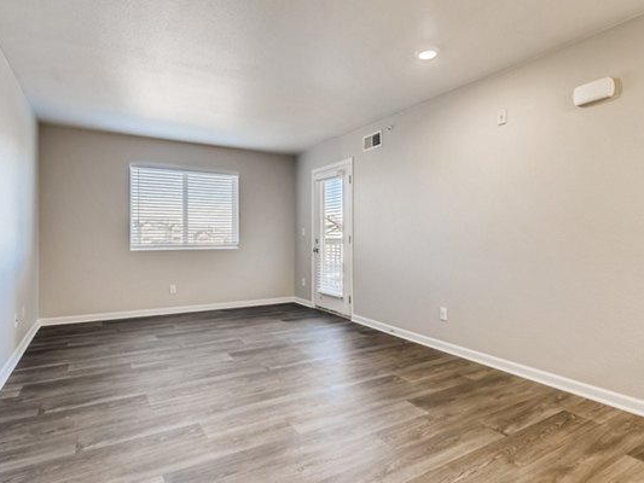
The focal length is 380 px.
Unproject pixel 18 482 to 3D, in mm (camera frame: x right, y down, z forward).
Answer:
(-1378, 1095, 1734)

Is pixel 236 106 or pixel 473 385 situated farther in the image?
pixel 236 106

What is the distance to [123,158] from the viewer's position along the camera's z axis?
524 cm

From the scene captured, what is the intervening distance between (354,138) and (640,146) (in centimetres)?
315

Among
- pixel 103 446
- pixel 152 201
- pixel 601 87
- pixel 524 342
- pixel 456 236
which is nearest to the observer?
pixel 103 446

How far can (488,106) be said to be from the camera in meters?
3.36

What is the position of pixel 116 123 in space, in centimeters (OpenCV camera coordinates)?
(-252, -145, 469)

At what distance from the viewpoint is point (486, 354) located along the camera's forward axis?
3.40 meters

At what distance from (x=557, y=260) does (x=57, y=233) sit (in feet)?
18.1

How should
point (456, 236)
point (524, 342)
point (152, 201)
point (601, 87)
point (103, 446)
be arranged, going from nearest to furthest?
point (103, 446) → point (601, 87) → point (524, 342) → point (456, 236) → point (152, 201)

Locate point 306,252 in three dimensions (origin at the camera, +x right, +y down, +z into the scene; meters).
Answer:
(-0.26, 0.19, 6.23)

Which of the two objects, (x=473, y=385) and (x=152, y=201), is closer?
(x=473, y=385)

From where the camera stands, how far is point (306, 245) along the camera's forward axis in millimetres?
6225

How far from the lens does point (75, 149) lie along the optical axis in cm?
496

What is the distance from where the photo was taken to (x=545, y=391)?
9.14ft

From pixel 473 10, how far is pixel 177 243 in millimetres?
4692

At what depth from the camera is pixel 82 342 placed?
13.3ft

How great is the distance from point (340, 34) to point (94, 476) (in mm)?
2935

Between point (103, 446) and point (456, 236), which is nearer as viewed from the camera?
point (103, 446)

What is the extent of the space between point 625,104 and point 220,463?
3235mm

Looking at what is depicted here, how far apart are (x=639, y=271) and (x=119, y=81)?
4.26 meters

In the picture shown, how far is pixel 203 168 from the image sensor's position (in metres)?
5.77

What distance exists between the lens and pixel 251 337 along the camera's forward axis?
4275mm
